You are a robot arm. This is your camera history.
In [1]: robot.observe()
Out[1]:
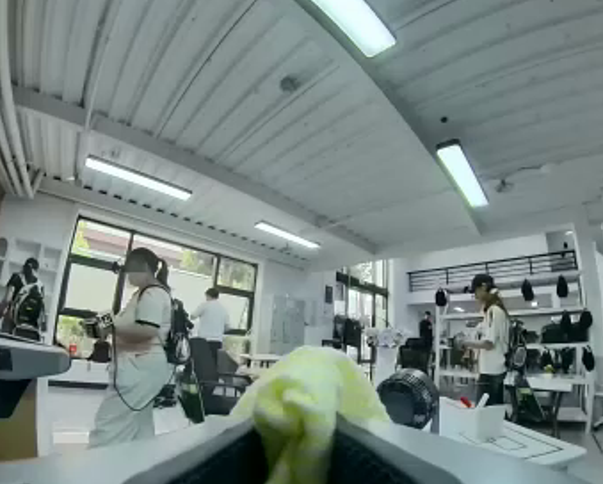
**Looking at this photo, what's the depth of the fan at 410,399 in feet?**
1.7 ft

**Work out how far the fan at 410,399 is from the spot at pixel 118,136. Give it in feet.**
10.1 ft

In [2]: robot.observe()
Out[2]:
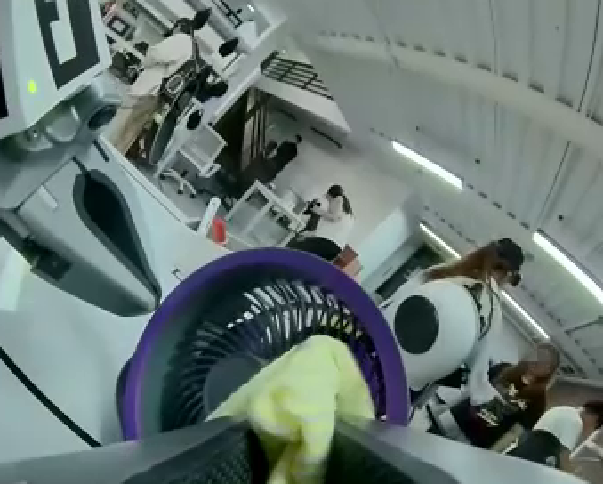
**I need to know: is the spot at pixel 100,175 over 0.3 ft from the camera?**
yes

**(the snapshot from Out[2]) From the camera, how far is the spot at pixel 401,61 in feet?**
8.4 ft

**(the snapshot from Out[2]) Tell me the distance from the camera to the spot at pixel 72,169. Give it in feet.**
0.4 ft

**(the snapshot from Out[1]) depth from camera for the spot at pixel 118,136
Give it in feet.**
7.6 ft

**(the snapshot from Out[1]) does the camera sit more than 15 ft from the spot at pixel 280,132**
no

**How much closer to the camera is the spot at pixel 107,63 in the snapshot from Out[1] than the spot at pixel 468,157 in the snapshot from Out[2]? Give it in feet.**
4.6 ft

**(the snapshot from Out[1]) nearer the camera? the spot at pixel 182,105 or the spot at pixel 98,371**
the spot at pixel 182,105

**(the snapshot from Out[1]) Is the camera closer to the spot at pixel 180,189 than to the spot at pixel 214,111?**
no

